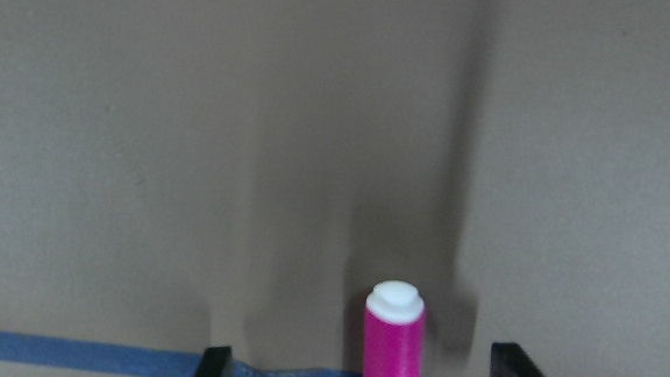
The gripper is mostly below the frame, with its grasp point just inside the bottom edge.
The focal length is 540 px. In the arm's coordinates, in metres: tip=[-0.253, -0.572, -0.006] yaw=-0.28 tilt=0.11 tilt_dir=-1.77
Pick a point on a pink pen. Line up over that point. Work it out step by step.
Pink pen: at (393, 312)
Going straight down, the gripper lands at: (359, 367)
Gap right in the picture ≈ 0.008 m
Gap up in the picture ≈ 0.023 m
Picture right, in the arm's axes = (cos(yaw), sin(yaw)) = (cos(-0.28), sin(-0.28)) = (0.961, -0.276)
Picture up, in the arm's axes = (-sin(yaw), cos(yaw)) = (0.276, 0.961)
Move = gap right · picture right + gap up · picture up = 0.008 · (0.961, -0.276) + 0.023 · (0.276, 0.961) = (0.014, 0.020) m
Goal = tip + move = (-0.253, -0.572) + (0.014, 0.020) = (-0.239, -0.552) m
Distance to move = √(0.014² + 0.020²) = 0.024 m
Lined up already (within 0.02 m)? 0.024 ≥ 0.02, so no
